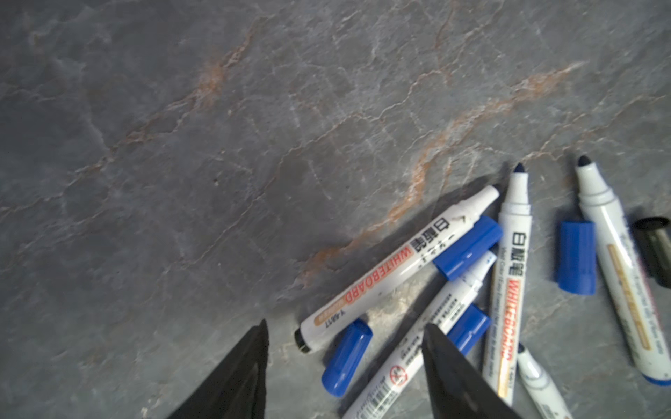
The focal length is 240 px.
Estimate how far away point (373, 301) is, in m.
0.117
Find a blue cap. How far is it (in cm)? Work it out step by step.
Pixel: (469, 248)
Opposite edges: (441, 272), (496, 222)
Span in the image = sqrt((496 - 441)^2 + (272 - 222)^2) = 74 px
Actual span: about 3.5 cm
Distance from the camera = focal length * actual span / span in the image = 240 * 3.5 / 74 = 11.4 cm
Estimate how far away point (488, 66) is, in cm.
11.8
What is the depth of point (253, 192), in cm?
12.2
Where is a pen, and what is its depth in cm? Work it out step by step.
Pixel: (416, 254)
Opposite edges: (298, 345), (496, 189)
Span in the image = sqrt((496 - 298)^2 + (345 - 189)^2) = 252 px
Actual span: about 12.3 cm
Distance from the camera = focal length * actual span / span in the image = 240 * 12.3 / 252 = 11.7 cm
